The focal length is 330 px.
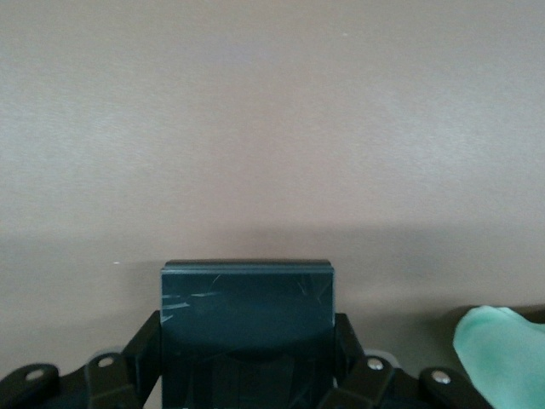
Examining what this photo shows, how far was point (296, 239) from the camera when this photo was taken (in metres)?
0.174

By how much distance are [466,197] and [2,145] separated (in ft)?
0.791

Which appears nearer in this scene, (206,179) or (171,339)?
(171,339)

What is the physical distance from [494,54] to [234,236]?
174 millimetres

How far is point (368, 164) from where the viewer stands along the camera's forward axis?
6.95 inches

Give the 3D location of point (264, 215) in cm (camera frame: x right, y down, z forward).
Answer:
(-0.5, 0.5, 17.2)

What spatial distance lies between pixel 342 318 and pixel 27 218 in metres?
0.158

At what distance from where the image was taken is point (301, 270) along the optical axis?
0.141m

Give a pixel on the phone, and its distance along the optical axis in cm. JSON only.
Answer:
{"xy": [247, 319], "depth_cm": 14.1}

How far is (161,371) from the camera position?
0.139 metres

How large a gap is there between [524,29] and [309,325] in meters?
0.199

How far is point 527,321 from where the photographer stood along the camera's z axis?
0.588ft

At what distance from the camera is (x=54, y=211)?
0.161 meters

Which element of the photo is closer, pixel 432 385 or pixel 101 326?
pixel 432 385

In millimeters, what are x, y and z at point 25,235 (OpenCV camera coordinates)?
(-122, 15, 160)

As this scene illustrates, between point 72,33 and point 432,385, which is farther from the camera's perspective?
point 72,33

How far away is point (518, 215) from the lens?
187 mm

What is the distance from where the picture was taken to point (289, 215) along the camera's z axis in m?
0.173
